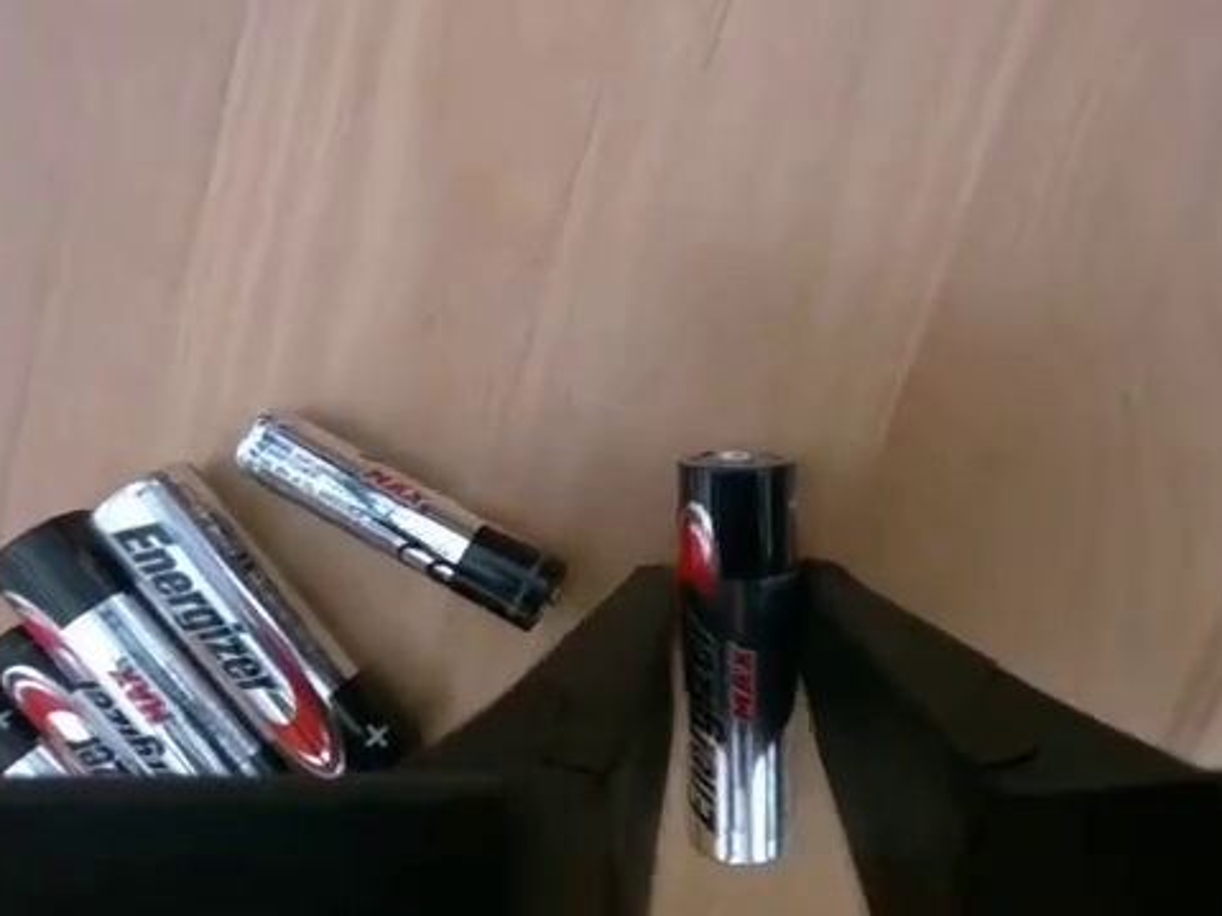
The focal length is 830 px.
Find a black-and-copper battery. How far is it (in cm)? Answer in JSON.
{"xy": [736, 483], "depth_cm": 9.0}
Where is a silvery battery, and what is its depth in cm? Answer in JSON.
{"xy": [57, 575], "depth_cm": 9.7}
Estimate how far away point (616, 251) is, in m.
0.10
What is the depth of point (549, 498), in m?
0.10
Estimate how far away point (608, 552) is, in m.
0.10
